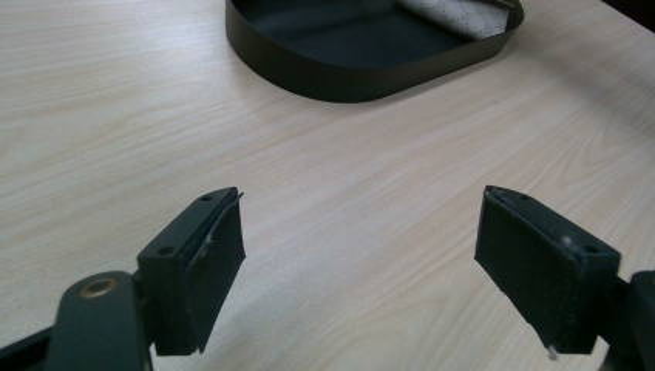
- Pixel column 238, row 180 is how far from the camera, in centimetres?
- 17.6 centimetres
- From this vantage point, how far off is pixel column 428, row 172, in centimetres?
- 21.1 centimetres
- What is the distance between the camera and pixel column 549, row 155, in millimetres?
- 250 millimetres
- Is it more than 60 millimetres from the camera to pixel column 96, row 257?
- yes
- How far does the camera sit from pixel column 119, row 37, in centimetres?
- 21.3 centimetres
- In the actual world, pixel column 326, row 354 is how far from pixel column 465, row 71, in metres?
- 0.254 metres
